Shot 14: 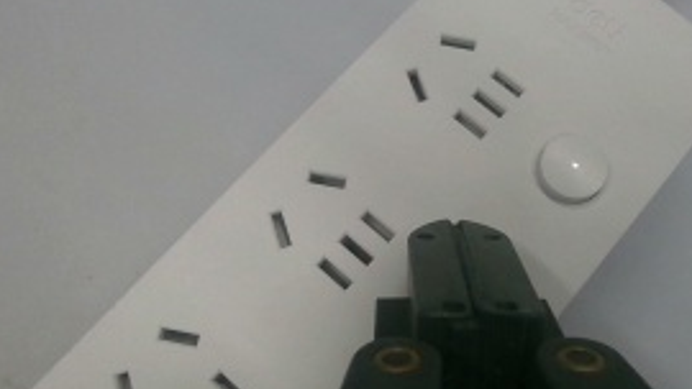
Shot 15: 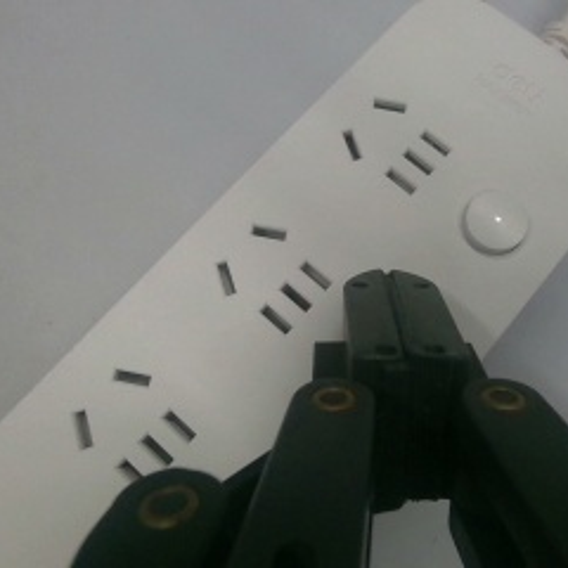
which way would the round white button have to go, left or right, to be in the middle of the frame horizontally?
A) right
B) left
B
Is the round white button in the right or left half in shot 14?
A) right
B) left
A
